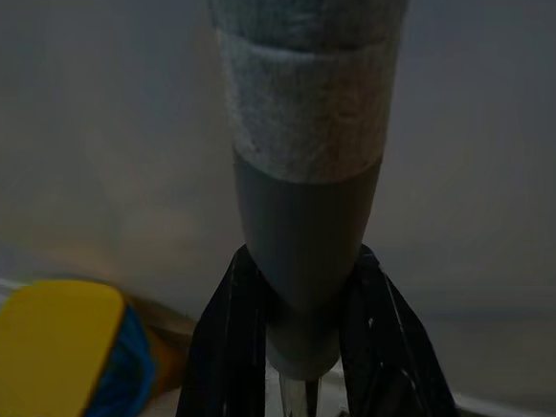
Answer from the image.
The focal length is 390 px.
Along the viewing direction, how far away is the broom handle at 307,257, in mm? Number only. 69
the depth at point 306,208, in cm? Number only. 6.0
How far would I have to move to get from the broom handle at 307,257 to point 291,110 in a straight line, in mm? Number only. 27
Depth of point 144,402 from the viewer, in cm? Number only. 57.4
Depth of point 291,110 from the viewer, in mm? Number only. 54
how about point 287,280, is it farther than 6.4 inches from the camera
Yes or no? no
